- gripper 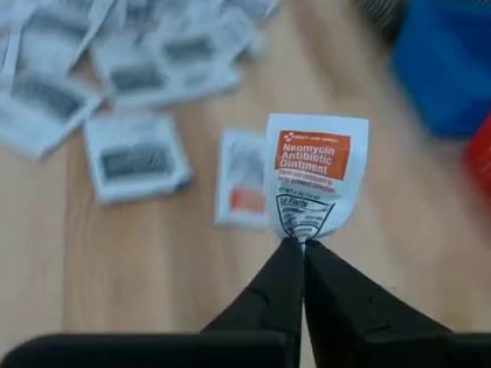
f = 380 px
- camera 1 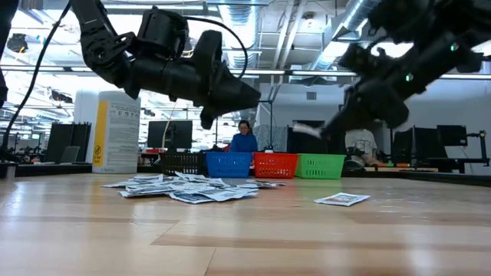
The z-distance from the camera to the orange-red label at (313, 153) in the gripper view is eleven centimetres.
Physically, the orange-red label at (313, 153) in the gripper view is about two centimetres in length.
